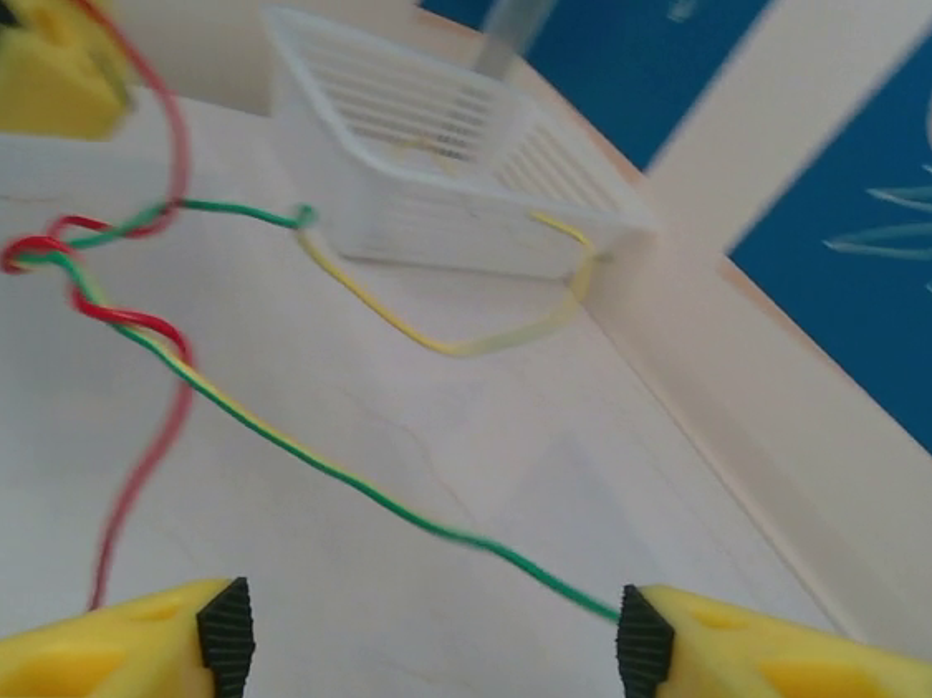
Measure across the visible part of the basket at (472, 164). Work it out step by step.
True size ~ 34.1 cm
Edge pixels: (274, 115), (622, 238)
Size in pixels = sqrt((622 - 274)**2 + (238 - 115)**2) = 369 px
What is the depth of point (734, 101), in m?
0.58
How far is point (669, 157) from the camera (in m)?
0.63
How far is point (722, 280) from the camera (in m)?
0.59
